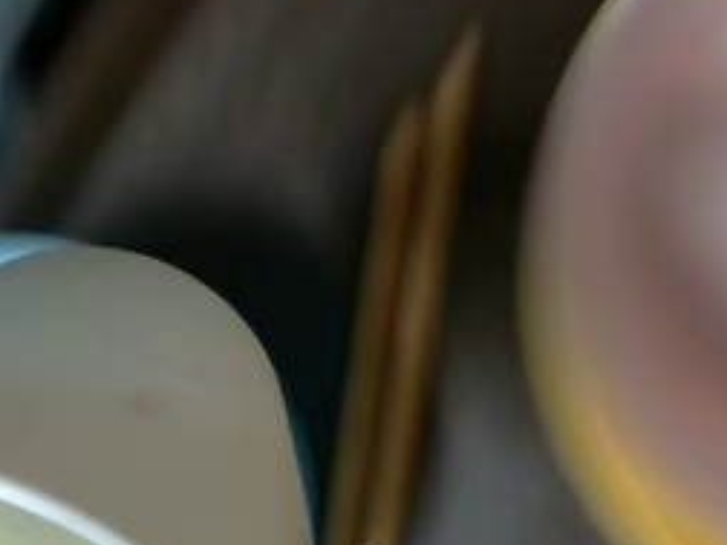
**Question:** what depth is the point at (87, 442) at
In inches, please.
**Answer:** 3.0

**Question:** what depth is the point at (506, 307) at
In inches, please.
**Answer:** 8.4

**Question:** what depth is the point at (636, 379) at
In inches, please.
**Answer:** 8.2

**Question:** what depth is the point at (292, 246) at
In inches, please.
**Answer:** 8.8

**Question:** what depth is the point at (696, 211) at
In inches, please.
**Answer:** 8.1

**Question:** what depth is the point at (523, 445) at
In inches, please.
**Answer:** 8.4

